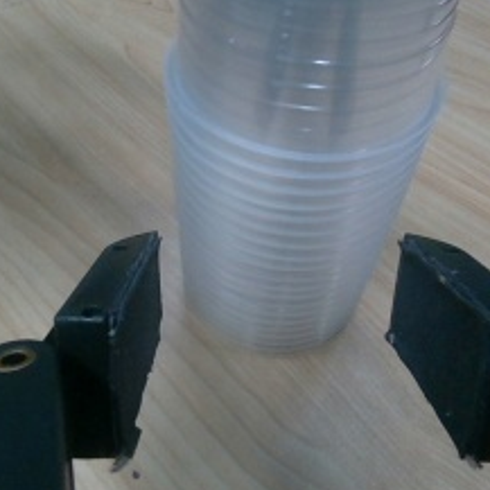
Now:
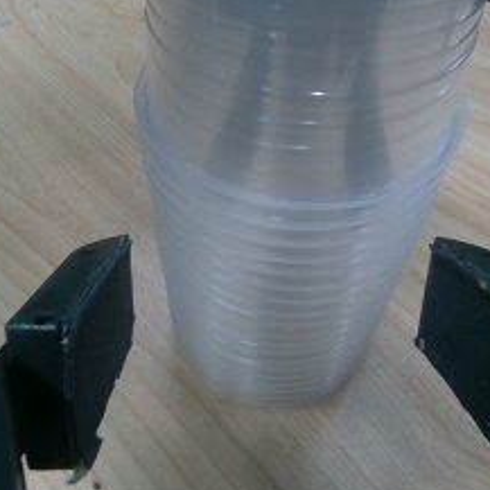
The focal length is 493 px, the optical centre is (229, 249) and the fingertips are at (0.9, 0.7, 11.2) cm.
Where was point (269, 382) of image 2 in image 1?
[270, 328]
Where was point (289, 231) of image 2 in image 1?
[294, 179]
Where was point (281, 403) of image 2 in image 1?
[280, 349]
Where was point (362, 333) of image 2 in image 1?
[353, 282]
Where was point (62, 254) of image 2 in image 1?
[79, 221]
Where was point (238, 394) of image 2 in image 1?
[242, 340]
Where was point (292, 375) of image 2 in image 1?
[291, 322]
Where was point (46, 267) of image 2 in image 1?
[66, 232]
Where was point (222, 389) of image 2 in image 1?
[227, 336]
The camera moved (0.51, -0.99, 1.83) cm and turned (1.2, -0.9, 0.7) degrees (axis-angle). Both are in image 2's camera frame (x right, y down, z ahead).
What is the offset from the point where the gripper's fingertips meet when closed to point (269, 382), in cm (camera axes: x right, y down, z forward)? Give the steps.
Same point in image 1: (270, 328)
Lens distortion: small
Corrected for the turn = (270, 328) rotated by (-1.2, 0.9, -0.7) degrees = (279, 338)
Parallax in y = 338 − 382 = -44 px
Pixels from centre = 338 − 249 = 89 px
Depth = (focal length × move down − pixels from centre × move ahead) / parallax = (493 × (-0.99) − 89 × 1.83) / (-44) = (-488.07 − 162.87) / (-44) = -650.94 / (-44) = 14.8 cm
Right of the camera = (x − centre x) × depth / focal length = (269 − 229) × 14.8 / 493 = 1.2 cm
Down from the camera = (y − centre y) × depth / focal length = (382 − 249) × 14.8 / 493 = 4.0 cm
From the fingertips = (right, down, depth) − fingertips = (1.2, 4.0, 14.8) − (0.9, 0.7, 11.2) = (0.3, 3.3, 3.6) cm
If I closed now, would that point be between the fingertips? no
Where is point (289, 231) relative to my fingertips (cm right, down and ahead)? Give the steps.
Same point in image 1: (294, 179)
Lens distortion: small
Corrected for the turn = (294, 179) rotated by (-1.2, 0.9, -0.7) degrees = (301, 189)
Parallax in y = 189 − 231 = -42 px
Pixels from centre = 189 − 249 = -60 px
Depth = (focal length × move down − pixels from centre × move ahead) / parallax = (493 × (-0.99) − (-60) × 1.83) / (-42) = (-488.07 − (-109.8)) / (-42) = -378.27 / (-42) = 9.0 cm
Right of the camera = (x − centre x) × depth / focal length = (289 − 229) × 9.0 / 493 = 1.1 cm
Down from the camera = (y − centre y) × depth / focal length = (231 − 249) × 9.0 / 493 = -0.3 cm
From the fingertips = (right, down, depth) − fingertips = (1.1, -0.3, 9.0) − (0.9, 0.7, 11.2) = (0.2, -1.0, -2.2) cm
If I closed now, would that point be between the fingertips? maybe
